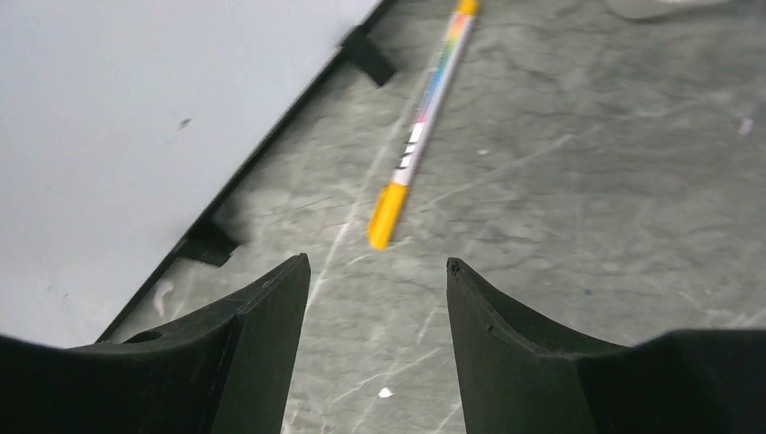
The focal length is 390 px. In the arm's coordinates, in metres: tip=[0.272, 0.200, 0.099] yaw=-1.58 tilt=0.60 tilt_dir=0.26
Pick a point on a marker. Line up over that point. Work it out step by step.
Marker: at (392, 196)
Where the gripper would land: (409, 203)
Gap right in the image ≈ -0.009 m
Gap up in the image ≈ 0.006 m
Image right, in the arm's axes = (cos(yaw), sin(yaw)) = (cos(-1.58), sin(-1.58)) = (-0.009, -1.000)
Image up, in the arm's axes = (-sin(yaw), cos(yaw)) = (1.000, -0.009)
Move = gap right * image right + gap up * image up = -0.009 * (-0.009, -1.000) + 0.006 * (1.000, -0.009) = (0.006, 0.009) m
Target = tip + move = (0.272, 0.200) + (0.006, 0.009) = (0.278, 0.209) m
Length of the move = sqrt(0.006^2 + 0.009^2) = 0.011 m
Already lined up (within 0.02 m)? 0.011 < 0.02, so yes
